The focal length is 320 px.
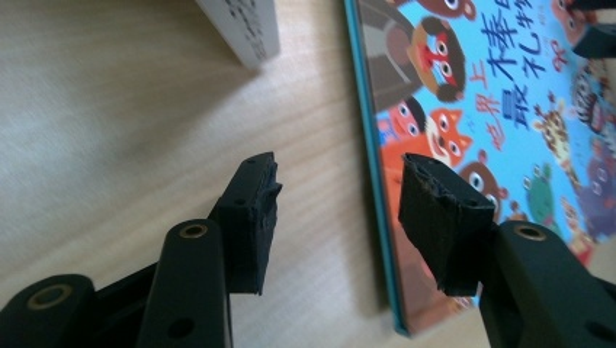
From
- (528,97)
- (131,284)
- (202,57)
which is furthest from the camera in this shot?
(528,97)

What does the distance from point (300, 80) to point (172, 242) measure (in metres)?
0.099

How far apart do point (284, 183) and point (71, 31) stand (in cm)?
9.0

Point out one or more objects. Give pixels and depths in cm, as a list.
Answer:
- book (494, 109): 17.7 cm

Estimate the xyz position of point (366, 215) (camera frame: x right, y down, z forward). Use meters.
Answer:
(0.029, 0.020, 0.153)

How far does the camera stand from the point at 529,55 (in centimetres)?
20.2

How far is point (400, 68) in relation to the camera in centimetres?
14.4

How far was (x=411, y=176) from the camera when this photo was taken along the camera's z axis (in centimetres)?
9.3

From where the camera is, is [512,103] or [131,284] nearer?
[131,284]

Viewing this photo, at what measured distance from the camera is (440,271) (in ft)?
0.259

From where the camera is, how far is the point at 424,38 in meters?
0.154

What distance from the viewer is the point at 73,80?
102mm

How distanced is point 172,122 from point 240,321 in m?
0.079

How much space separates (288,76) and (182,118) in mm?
50

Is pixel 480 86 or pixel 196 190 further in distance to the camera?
pixel 480 86

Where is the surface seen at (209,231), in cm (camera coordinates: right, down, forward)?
(-2.1, 1.3, 6.9)

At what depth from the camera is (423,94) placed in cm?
15.0

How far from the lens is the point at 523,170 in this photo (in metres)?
0.186
